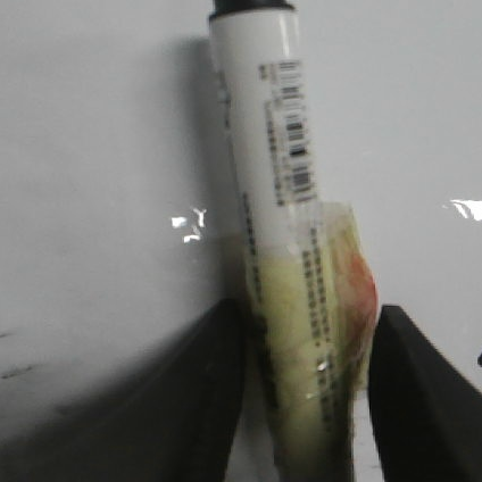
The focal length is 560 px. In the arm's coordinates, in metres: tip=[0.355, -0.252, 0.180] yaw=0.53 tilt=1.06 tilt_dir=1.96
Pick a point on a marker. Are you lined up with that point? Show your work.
Marker: at (299, 320)
Where the gripper would land if lowered straight down: (307, 346)
Offset right in the picture ≈ -0.006 m
Offset up in the picture ≈ -0.003 m
Picture right, in the arm's axes = (cos(yaw), sin(yaw)) = (cos(0.53), sin(0.53)) = (0.863, 0.506)
Picture up, in the arm's axes = (-sin(yaw), cos(yaw)) = (-0.506, 0.863)
Move = offset right × picture right + offset up × picture up = -0.006 × (0.863, 0.506) + (-0.003) × (-0.506, 0.863) = (-0.004, -0.006) m
New position = tip + move = (0.355, -0.252) + (-0.004, -0.006) = (0.351, -0.258) m
Distance to move = √((-0.004)² + (-0.006)²) = 0.007 m
Lined up (within 0.02 m)? 0.007 < 0.02, so yes
